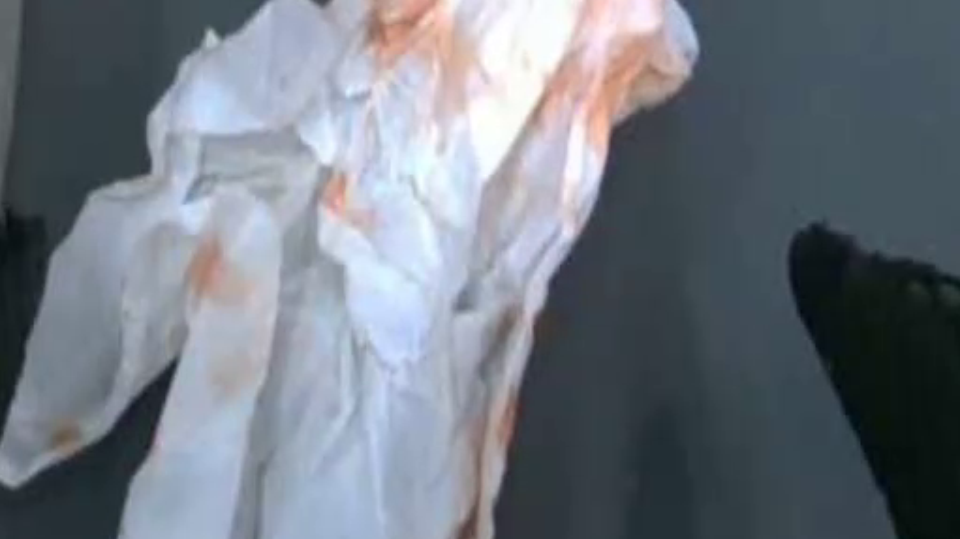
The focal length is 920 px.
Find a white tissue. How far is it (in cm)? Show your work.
Position in the image: (352, 218)
Opposite edges: (52, 259), (507, 436)
Apparent size = √((507 − 52)² + (436 − 259)²) = 488 px
Real size ≈ 6.5 cm
Depth = focal length × real size ÷ apparent size = 920 × 6.5 ÷ 488 = 12.3 cm
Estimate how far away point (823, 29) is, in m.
0.181
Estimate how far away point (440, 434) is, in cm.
12.2
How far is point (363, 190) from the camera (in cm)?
12.8
